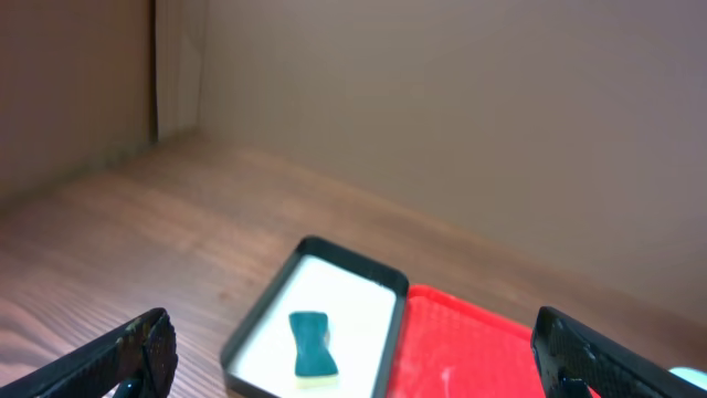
* **the green-faced yellow sponge horizontal side vs hand:** left
* **axial distance tip to the green-faced yellow sponge:** 220 millimeters
* **vertical error from the tool axis to the green-faced yellow sponge, wrist view:** down by 286 millimeters
